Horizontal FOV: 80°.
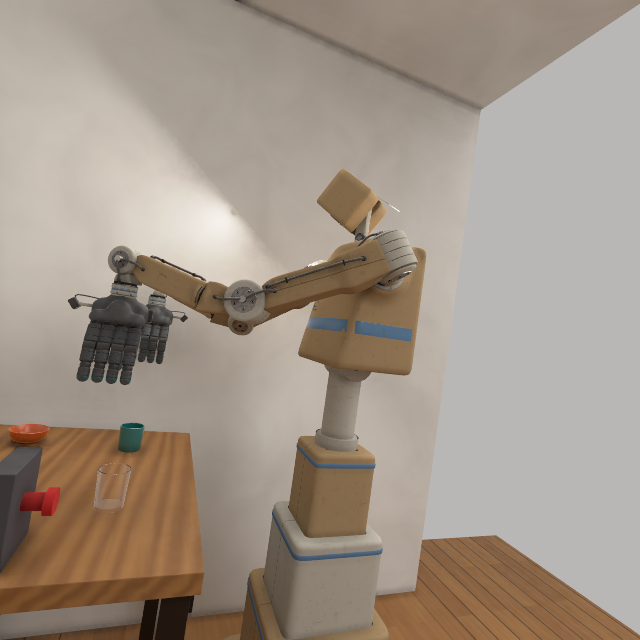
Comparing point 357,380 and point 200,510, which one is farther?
point 200,510

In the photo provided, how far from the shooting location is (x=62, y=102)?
137.2 centimetres

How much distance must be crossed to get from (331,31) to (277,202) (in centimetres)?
79.0

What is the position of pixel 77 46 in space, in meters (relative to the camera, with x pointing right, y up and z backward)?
(-0.885, 0.998, -1.385)

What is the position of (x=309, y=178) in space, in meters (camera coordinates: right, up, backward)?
(-0.047, 0.636, -1.708)

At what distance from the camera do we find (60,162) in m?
1.37

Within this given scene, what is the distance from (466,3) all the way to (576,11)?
1.311ft

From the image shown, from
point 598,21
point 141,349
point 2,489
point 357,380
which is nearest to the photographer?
point 2,489

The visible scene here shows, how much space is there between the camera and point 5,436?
1153mm

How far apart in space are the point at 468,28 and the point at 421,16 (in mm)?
201

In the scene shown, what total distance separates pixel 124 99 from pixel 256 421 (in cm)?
137.4

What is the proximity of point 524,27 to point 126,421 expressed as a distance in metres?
2.20

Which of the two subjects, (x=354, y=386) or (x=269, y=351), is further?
(x=269, y=351)

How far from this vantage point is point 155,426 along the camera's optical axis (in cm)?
149.9

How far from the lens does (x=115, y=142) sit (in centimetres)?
143.4

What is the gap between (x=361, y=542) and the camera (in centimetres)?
100.9

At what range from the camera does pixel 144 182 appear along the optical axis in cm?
147.1

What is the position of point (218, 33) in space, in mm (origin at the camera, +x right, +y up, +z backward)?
(-417, 1176, -1559)

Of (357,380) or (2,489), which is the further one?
(357,380)

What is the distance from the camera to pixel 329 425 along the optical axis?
1.08 meters

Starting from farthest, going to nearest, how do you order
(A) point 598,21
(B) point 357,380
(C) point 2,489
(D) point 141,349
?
(A) point 598,21
(D) point 141,349
(B) point 357,380
(C) point 2,489

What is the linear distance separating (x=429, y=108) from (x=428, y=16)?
44.8cm

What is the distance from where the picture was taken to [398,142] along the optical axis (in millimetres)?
1867
